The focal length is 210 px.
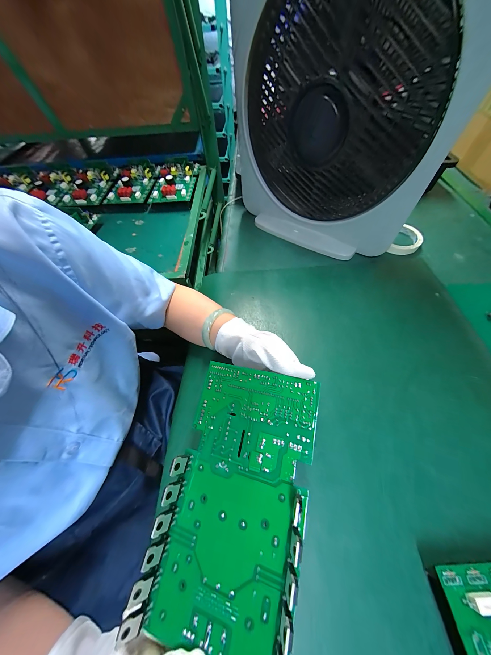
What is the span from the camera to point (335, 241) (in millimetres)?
469

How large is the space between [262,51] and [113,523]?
76.5 cm

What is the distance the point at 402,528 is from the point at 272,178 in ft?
1.97

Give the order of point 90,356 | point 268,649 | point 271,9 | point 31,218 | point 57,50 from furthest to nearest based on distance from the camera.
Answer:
1. point 57,50
2. point 271,9
3. point 90,356
4. point 31,218
5. point 268,649

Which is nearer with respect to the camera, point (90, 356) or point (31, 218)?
point (31, 218)

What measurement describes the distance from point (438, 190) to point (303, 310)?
59.1 cm

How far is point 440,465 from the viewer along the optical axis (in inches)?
10.48

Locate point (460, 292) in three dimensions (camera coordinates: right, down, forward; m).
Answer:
(0.420, -0.069, 0.408)

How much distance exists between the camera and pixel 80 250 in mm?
228

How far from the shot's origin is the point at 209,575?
0.18 m

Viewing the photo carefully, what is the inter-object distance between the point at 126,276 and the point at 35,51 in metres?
0.67

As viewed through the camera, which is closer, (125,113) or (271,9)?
(271,9)

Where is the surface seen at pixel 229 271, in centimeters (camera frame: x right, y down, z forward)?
(-3.5, -12.4, 45.9)

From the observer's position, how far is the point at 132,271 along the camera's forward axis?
29.5cm

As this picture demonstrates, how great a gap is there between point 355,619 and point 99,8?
1.03 meters

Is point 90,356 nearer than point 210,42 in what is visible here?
Yes

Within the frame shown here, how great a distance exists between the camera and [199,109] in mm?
580

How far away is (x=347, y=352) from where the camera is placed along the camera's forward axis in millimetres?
355

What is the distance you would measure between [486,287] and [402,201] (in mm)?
259

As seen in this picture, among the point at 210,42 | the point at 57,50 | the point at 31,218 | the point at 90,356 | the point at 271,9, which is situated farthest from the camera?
the point at 210,42

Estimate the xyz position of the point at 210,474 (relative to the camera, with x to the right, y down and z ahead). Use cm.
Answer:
(-3.4, 14.6, 20.8)

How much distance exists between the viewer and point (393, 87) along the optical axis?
270 mm

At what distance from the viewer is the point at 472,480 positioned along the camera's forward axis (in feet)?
0.84
